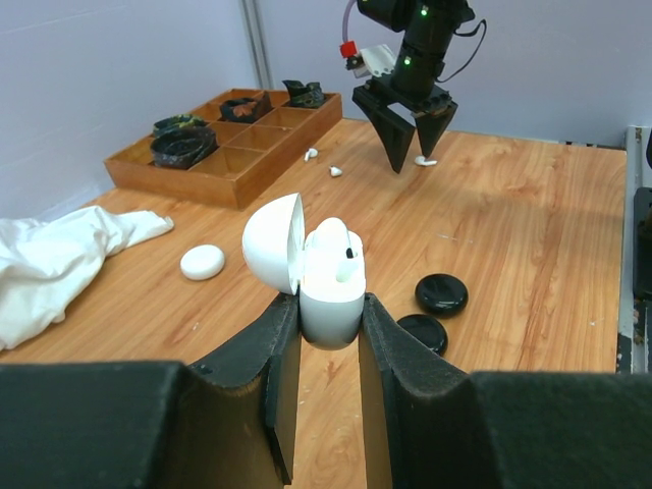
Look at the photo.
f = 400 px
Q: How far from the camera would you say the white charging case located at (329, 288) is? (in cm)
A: 11.7
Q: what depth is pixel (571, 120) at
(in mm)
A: 673
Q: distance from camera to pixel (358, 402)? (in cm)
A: 31.1
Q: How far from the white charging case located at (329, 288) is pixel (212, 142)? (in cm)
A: 53.9
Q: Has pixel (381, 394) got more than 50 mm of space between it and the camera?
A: yes
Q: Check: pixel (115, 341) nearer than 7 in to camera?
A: no
